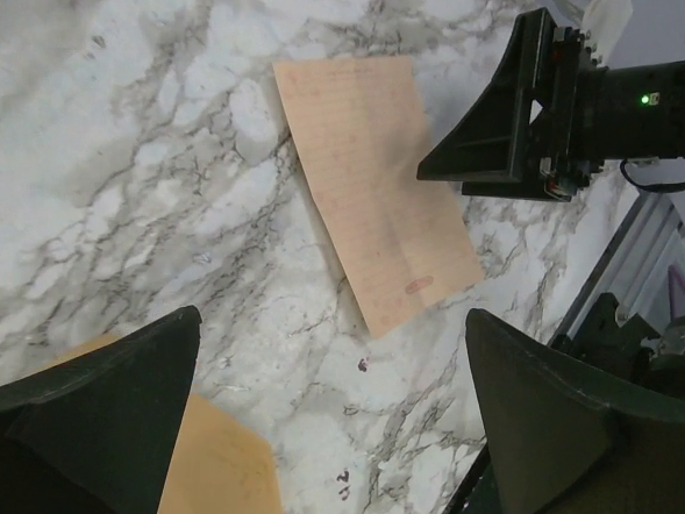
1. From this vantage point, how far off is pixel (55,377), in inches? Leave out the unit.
3.5
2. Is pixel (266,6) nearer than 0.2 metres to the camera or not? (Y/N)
N
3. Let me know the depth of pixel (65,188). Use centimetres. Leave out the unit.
26.2
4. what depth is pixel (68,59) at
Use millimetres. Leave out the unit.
272
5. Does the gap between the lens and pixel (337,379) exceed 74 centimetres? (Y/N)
N
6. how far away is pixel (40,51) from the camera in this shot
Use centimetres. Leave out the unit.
26.5
